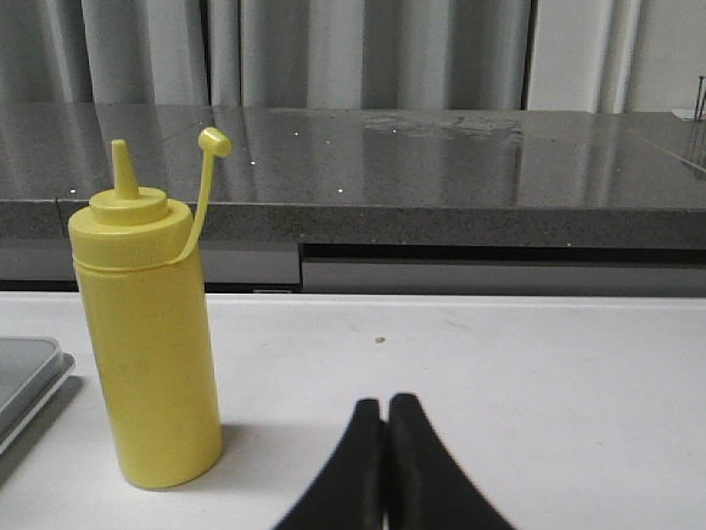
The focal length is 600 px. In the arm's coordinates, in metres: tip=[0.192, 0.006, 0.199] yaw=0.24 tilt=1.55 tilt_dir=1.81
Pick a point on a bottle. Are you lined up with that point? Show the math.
Bottle: pixel (147, 353)
Where the gripper would land if lowered vertically: below the picture
Offset right in the picture: about -0.135 m
Offset up in the picture: about 0.188 m
Picture right, in the arm's axes = (cos(yaw), sin(yaw)) = (cos(0.24), sin(0.24)) = (0.971, 0.238)
Picture up, in the arm's axes = (-sin(yaw), cos(yaw)) = (-0.238, 0.971)
Move = offset right * picture right + offset up * picture up = -0.135 * (0.971, 0.238) + 0.188 * (-0.238, 0.971) = (-0.176, 0.150) m
New position = tip + move = (0.192, 0.006) + (-0.176, 0.150) = (0.016, 0.156) m
Length of the move = sqrt((-0.176)^2 + 0.150^2) = 0.231 m
Lined up (within 0.02 m)? 0.231 >= 0.02, so no
